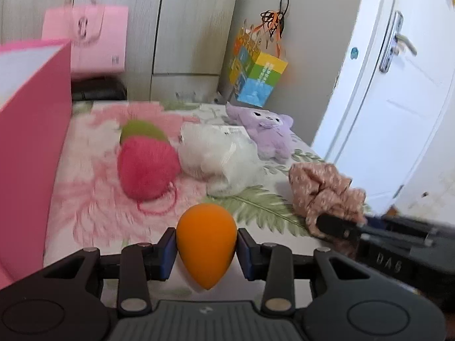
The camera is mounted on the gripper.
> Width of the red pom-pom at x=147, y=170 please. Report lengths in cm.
The red pom-pom at x=147, y=170 is roughly 5.4 centimetres across.
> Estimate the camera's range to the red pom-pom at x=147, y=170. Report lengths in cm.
In camera coordinates, the red pom-pom at x=147, y=170 has a depth of 19.9 centimetres.
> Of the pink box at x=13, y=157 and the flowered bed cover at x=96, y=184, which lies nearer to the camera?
Between the pink box at x=13, y=157 and the flowered bed cover at x=96, y=184, the one more in the foreground is the pink box.
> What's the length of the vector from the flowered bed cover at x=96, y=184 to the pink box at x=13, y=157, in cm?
The distance of the flowered bed cover at x=96, y=184 from the pink box at x=13, y=157 is about 11.2 centimetres.
